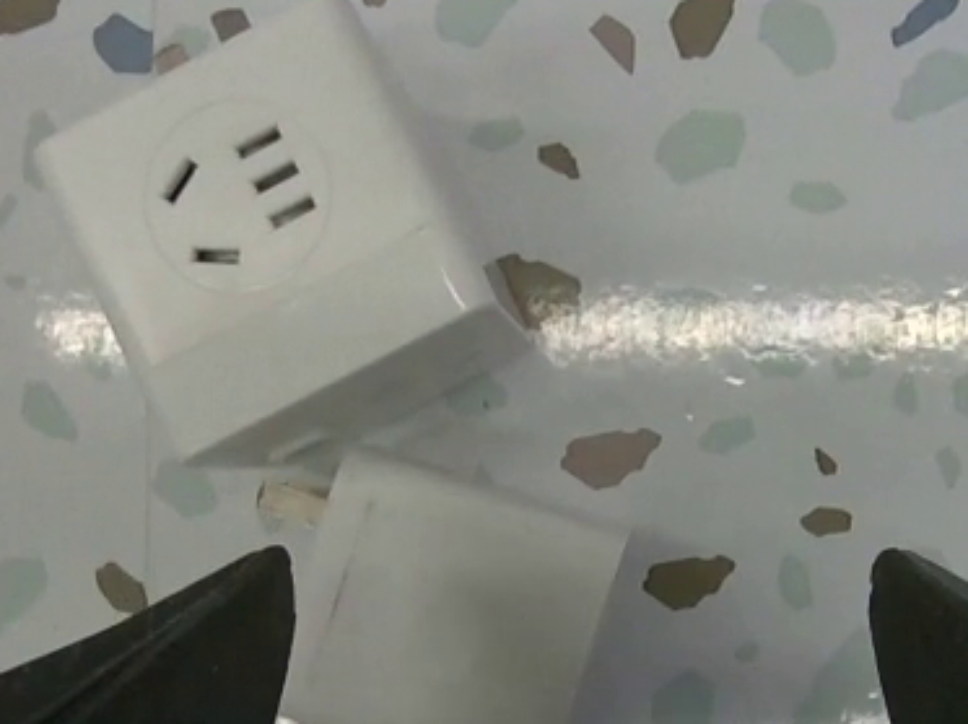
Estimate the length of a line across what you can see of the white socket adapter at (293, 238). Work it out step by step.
Physical size ≈ 5.9 cm
Edges: (116, 333), (437, 163)
Apparent size = √((437 − 116)² + (333 − 163)²) = 363 px
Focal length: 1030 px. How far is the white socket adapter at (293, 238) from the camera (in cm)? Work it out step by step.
Depth = focal length × physical size ÷ apparent size = 1030 × 5.9 ÷ 363 = 16.7 cm
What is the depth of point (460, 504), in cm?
18.8
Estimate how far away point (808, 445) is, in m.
0.215
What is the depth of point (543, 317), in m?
0.218
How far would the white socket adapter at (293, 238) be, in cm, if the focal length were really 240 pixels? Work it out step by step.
Depth = focal length × physical size ÷ apparent size = 240 × 5.9 ÷ 363 = 3.9 cm
